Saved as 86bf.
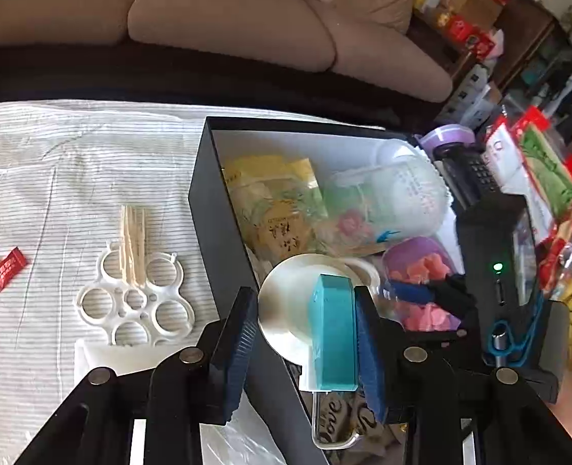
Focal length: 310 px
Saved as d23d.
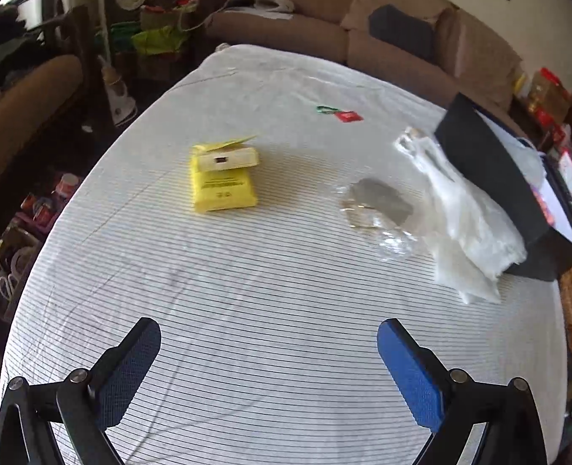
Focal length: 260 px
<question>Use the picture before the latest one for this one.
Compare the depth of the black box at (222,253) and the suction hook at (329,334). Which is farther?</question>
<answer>Looks like the black box.</answer>
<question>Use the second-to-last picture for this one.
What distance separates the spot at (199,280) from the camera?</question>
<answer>Around 0.30 m.</answer>
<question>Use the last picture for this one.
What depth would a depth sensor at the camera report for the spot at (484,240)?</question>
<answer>I'd say 0.24 m.</answer>
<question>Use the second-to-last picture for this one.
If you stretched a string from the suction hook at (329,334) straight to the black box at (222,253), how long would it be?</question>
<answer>The distance is about 0.16 m.</answer>
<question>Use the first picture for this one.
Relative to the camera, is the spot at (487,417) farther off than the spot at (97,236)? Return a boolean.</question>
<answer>false</answer>
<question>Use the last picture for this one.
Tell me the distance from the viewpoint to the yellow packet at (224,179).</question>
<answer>Roughly 0.24 m.</answer>
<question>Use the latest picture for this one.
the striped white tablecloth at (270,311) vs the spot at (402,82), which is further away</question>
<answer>Looks like the spot at (402,82).</answer>
